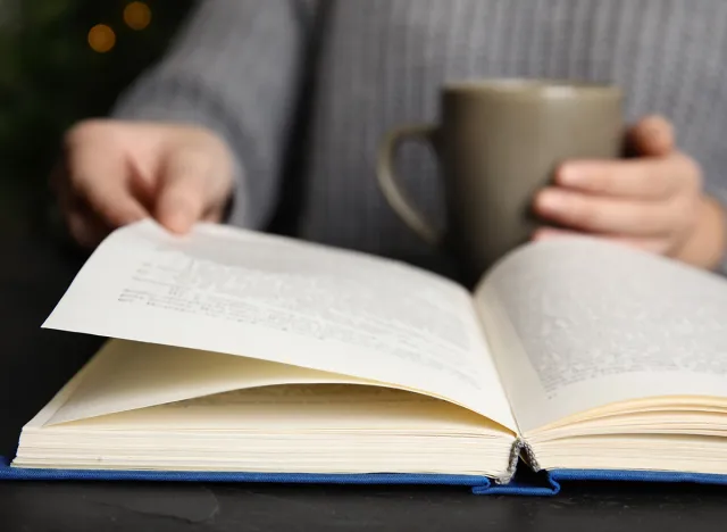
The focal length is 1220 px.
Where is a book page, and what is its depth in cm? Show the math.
Pixel: (286, 309)
Endpoints: (82, 268), (487, 350)
Apparent size = √((487 − 82)² + (350 − 268)²) = 413 px
Actual size ≈ 14.0 cm
Depth = focal length × actual size ÷ apparent size = 1220 × 14.0 ÷ 413 = 41.4 cm
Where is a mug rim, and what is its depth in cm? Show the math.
Pixel: (529, 86)
Endpoints: (443, 86), (620, 91)
Apparent size = √((620 − 443)² + (91 − 86)²) = 177 px
Actual size ≈ 7.7 cm
Depth = focal length × actual size ÷ apparent size = 1220 × 7.7 ÷ 177 = 53.1 cm
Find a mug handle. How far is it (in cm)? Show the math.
Pixel: (394, 181)
Endpoints: (397, 127), (420, 238)
Apparent size = √((420 − 397)² + (238 − 127)²) = 113 px
Actual size ≈ 5.3 cm
Depth = focal length × actual size ÷ apparent size = 1220 × 5.3 ÷ 113 = 57.2 cm
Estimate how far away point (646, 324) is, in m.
0.426
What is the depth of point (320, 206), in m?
0.756
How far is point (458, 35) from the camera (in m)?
0.713
